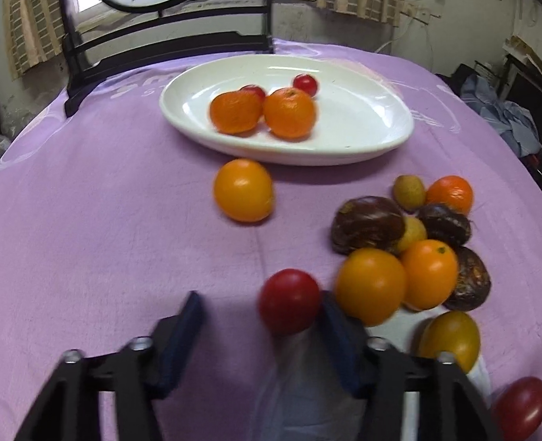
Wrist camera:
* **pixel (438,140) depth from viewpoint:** 24 centimeters
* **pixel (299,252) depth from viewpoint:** 14 centimeters
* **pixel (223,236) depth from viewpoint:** 14 centimeters
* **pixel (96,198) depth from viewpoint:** 16 centimeters
